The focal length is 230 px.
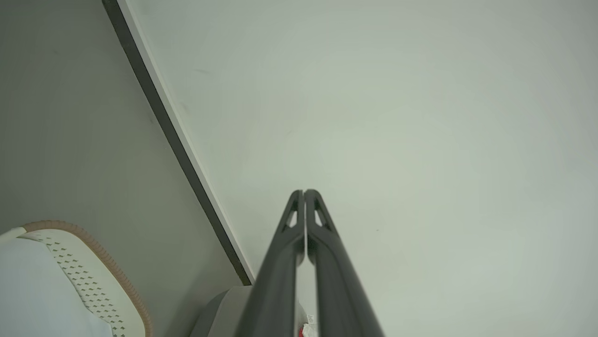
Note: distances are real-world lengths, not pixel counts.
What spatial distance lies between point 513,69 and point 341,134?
1.441ft

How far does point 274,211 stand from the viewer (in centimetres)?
79.7

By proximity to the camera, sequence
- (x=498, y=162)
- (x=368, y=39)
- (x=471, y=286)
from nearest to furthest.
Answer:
(x=368, y=39)
(x=498, y=162)
(x=471, y=286)

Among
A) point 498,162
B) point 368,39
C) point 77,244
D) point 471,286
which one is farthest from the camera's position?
point 471,286

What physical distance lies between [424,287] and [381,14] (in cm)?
96.7

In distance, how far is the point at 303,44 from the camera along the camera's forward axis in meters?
0.54

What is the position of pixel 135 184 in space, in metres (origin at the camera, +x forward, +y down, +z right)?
(0.570, 0.014, -0.420)

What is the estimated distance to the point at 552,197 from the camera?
668 mm

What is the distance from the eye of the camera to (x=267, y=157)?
0.70m

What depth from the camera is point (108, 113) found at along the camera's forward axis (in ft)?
1.71

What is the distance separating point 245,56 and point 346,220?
1.911 feet

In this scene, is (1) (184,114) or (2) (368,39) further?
(1) (184,114)

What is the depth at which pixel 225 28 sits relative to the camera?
53.7cm

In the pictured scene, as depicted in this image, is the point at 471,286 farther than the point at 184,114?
Yes

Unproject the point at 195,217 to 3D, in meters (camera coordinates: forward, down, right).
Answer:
(0.779, 0.135, -0.358)

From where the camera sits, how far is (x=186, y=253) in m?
0.71

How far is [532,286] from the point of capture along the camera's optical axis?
86.3cm

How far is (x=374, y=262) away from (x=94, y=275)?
0.83 meters

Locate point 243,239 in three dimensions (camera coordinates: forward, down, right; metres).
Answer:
(0.876, 0.234, -0.219)

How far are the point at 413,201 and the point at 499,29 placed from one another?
0.48 m

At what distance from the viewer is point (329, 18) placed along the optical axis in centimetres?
51.2

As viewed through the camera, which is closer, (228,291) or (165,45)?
(165,45)

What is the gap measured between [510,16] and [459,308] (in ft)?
3.52
